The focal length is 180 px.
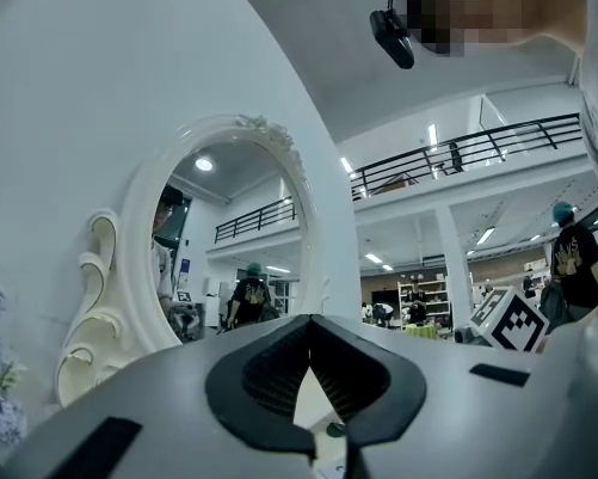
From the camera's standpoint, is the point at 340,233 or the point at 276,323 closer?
the point at 276,323

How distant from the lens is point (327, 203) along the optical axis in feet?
2.513

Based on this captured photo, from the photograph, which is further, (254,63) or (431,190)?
(431,190)

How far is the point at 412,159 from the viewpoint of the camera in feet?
9.473

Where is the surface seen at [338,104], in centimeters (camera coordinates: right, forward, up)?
(89.8, 348.0, 313.0)

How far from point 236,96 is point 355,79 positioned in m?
4.146

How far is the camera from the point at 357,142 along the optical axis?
4136 millimetres

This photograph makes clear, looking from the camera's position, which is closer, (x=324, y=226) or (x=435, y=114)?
(x=324, y=226)

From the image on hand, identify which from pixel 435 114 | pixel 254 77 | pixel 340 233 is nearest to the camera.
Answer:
pixel 254 77

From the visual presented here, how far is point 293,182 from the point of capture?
59.4 cm

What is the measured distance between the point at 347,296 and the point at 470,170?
121.83 inches

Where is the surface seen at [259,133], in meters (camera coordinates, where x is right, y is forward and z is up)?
(-0.113, 0.451, 0.296)

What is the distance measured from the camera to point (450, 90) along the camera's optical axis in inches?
95.04

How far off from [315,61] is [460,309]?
5081 mm

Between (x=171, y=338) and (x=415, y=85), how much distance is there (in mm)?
4963

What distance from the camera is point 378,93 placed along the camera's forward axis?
303.4cm

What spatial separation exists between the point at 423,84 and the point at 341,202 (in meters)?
4.195

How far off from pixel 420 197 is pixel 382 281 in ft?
12.943

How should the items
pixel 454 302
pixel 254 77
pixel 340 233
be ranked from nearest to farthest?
pixel 254 77, pixel 340 233, pixel 454 302

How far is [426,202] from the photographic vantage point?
2429mm

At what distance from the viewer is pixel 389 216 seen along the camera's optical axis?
2.757m

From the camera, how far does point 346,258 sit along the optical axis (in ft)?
2.865

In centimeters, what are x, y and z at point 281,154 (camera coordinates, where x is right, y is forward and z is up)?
(-5.9, 53.3, 26.8)
